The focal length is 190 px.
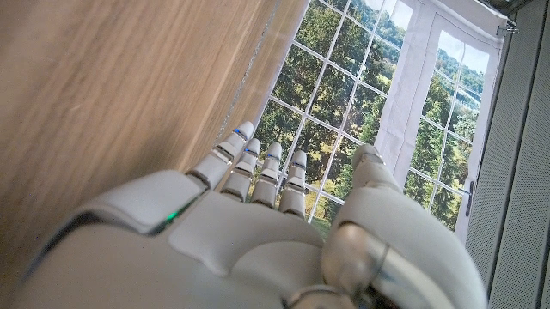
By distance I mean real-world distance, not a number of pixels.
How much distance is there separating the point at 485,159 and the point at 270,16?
1.673 m

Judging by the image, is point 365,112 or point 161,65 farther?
point 365,112

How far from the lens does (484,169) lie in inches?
49.18

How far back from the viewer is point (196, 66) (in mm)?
189

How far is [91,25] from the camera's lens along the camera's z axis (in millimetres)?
92

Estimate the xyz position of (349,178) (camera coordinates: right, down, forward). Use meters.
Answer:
(0.232, 0.054, 0.625)

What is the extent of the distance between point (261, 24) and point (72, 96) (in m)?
0.305

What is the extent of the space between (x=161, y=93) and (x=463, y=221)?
3.073 ft

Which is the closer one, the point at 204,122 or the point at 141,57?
the point at 141,57

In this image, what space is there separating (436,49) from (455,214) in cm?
58.9

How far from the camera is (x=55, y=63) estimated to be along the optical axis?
85mm

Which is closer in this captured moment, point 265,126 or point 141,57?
point 141,57

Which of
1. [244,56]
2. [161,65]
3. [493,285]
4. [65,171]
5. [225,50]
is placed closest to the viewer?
[65,171]

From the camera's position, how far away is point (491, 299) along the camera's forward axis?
1112 mm

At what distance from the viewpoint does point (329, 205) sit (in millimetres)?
605

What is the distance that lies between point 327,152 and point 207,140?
43.0 centimetres

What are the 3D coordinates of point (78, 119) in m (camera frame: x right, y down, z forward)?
(-0.108, -0.021, 0.103)

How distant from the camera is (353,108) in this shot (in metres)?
0.656

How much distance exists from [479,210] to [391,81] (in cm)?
114.5

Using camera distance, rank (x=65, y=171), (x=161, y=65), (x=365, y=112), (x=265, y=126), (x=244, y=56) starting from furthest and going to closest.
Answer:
(x=365, y=112), (x=265, y=126), (x=244, y=56), (x=161, y=65), (x=65, y=171)

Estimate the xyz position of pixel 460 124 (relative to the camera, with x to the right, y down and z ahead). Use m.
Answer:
(0.688, -0.130, 0.722)

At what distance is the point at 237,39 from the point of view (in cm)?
25.5

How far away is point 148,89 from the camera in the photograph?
141 millimetres
